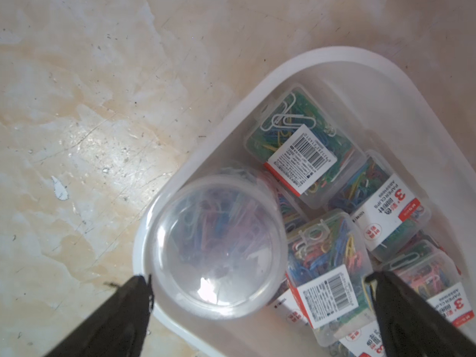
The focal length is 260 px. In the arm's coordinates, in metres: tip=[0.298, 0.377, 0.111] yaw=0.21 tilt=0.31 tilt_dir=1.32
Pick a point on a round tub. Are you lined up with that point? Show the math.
Round tub: pixel (217, 241)
Spot straight below the gripper: (255, 266)
Offset right in the picture ≈ -0.016 m
Offset up in the picture ≈ 0.010 m
Picture right, in the arm's axes = (cos(yaw), sin(yaw)) = (cos(0.21), sin(0.21)) = (0.978, 0.208)
Picture up, in the arm's axes = (-sin(yaw), cos(yaw)) = (-0.208, 0.978)
Move = offset right · picture right + offset up · picture up = -0.016 · (0.978, 0.208) + 0.010 · (-0.208, 0.978) = (-0.018, 0.006) m
New position = tip + move = (0.298, 0.377) + (-0.018, 0.006) = (0.280, 0.383) m
Length of the move = √((-0.018)² + 0.006²) = 0.019 m
Lined up (within 0.02 m)? 0.019 < 0.02, so yes
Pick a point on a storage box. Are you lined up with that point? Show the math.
Storage box: pixel (405, 111)
Spot straight below the gripper: (255, 266)
Offset right in the picture ≈ 0.082 m
Offset up in the picture ≈ 0.061 m
Picture right, in the arm's axes = (cos(yaw), sin(yaw)) = (cos(0.21), sin(0.21)) = (0.978, 0.208)
Picture up, in the arm's axes = (-sin(yaw), cos(yaw)) = (-0.208, 0.978)
Move = offset right · picture right + offset up · picture up = 0.082 · (0.978, 0.208) + 0.061 · (-0.208, 0.978) = (0.068, 0.077) m
New position = tip + move = (0.298, 0.377) + (0.068, 0.077) = (0.366, 0.454) m
Length of the move = √(0.068² + 0.077²) = 0.103 m
Lined up (within 0.02 m)? 0.103 ≥ 0.02, so no
